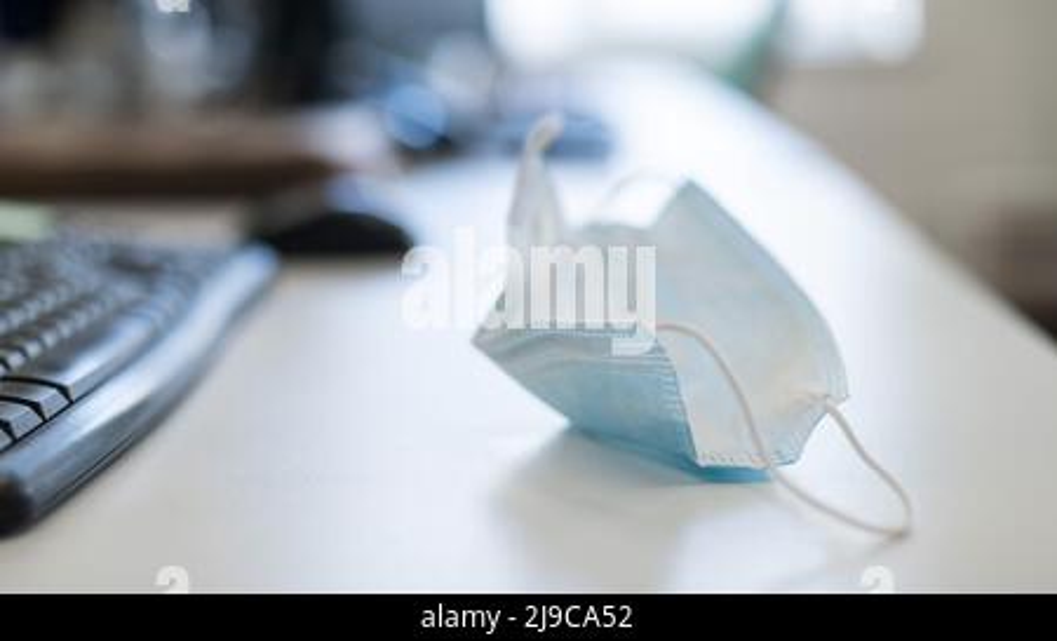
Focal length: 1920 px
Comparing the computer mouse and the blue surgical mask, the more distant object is the computer mouse.
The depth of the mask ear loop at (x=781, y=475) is 694mm.
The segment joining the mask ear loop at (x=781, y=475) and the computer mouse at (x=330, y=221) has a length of 500mm.
